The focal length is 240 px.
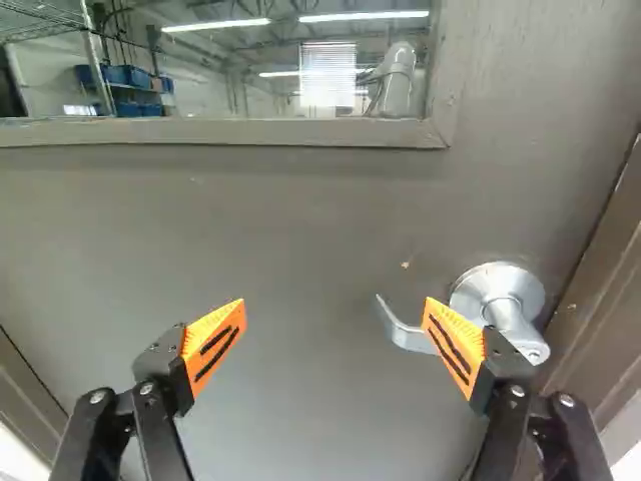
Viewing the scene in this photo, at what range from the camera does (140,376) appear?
10.5cm

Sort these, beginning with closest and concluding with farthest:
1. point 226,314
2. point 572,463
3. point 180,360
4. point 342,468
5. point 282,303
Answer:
1. point 572,463
2. point 180,360
3. point 226,314
4. point 282,303
5. point 342,468

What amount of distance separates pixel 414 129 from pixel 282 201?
13.6 cm

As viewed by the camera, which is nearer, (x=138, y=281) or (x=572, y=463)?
(x=572, y=463)

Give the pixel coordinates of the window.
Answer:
(251, 74)

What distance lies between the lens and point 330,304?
28.2 cm

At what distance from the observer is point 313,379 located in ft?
1.113

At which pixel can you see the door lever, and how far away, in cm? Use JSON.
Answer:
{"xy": [510, 319], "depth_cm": 22.0}

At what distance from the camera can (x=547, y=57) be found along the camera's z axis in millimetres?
165

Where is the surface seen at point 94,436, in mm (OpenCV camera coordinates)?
(-87, 68, 85)

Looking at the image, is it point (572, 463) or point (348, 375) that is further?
point (348, 375)

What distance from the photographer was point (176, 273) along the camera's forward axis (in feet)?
0.982

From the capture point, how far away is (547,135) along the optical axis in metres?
0.185

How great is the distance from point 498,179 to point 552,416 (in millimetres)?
176

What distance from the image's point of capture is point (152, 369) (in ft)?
0.355

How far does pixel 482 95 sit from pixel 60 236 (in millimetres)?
500

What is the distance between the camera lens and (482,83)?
17.8 centimetres

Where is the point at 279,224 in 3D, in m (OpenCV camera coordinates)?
(-0.053, -0.028, 0.253)

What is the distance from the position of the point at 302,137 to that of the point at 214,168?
9.7 centimetres
